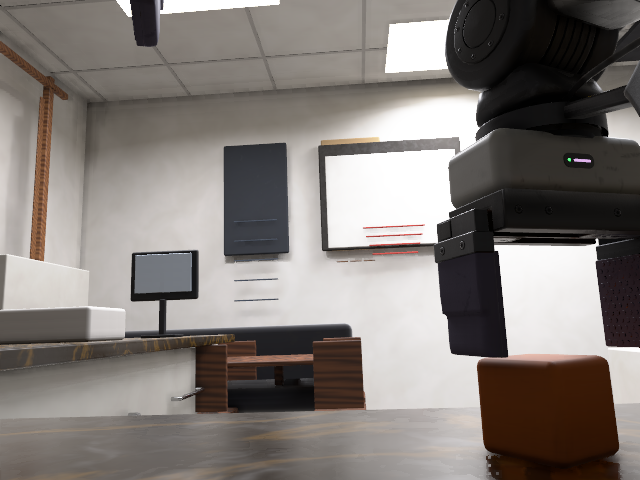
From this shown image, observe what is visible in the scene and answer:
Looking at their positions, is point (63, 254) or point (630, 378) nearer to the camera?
point (630, 378)

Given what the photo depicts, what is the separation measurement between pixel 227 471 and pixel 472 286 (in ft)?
0.50

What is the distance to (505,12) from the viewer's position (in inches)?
10.64

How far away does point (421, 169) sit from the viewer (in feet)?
15.02

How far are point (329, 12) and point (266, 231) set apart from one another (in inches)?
75.16

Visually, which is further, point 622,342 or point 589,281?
point 589,281

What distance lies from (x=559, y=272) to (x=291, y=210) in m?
2.44

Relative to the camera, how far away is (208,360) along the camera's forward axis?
2734 millimetres

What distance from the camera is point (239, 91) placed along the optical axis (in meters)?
4.93

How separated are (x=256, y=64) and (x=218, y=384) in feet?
9.49

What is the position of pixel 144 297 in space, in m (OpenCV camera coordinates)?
(-0.911, 0.299, 2.626)

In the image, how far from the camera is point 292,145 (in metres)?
4.81

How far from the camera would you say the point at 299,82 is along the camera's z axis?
4796 millimetres

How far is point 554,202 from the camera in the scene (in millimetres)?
256

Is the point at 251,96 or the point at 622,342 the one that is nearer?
the point at 622,342

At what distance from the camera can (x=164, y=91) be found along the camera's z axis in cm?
487.8

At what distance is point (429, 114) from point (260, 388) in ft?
10.05

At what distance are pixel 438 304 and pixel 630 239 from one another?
429.1cm

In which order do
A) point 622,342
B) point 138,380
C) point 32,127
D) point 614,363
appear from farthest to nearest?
point 32,127 → point 614,363 → point 138,380 → point 622,342

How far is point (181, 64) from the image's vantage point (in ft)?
14.40

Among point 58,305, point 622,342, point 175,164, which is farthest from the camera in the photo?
point 175,164

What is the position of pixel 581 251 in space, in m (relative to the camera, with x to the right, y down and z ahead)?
(2.295, 0.101, 4.438)

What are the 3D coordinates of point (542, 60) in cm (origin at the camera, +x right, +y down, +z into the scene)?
(12.1, -9.8, 27.6)
